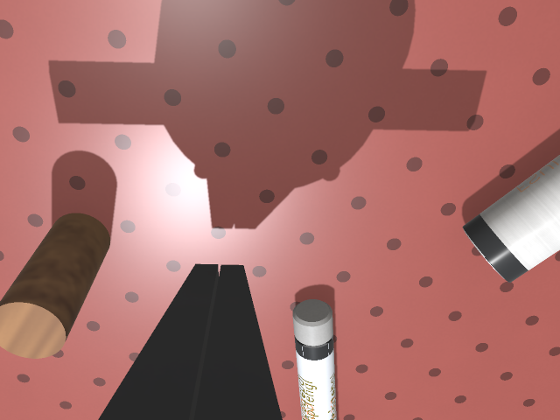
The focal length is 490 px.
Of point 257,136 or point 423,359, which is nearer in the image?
point 257,136

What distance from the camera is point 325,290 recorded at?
0.168 metres

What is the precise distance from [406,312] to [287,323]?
0.042 metres

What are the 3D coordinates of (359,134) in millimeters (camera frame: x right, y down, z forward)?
(22, -21, 141)

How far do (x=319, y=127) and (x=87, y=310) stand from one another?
10.1 centimetres

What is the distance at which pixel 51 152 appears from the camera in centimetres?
14.0

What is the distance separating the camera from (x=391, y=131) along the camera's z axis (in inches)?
5.55

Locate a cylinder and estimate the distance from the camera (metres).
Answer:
(51, 288), 0.120 metres

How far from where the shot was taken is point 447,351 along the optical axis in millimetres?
184

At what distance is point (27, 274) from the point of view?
123mm

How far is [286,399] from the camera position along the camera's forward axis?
0.638 ft

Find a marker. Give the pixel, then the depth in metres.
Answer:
[315, 359], 0.166 metres

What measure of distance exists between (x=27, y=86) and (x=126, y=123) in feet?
0.089

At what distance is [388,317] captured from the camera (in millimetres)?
175

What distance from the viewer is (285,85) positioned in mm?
133

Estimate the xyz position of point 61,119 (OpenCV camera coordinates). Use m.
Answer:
(-0.060, -0.025, 0.135)

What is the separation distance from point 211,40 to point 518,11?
0.078 metres
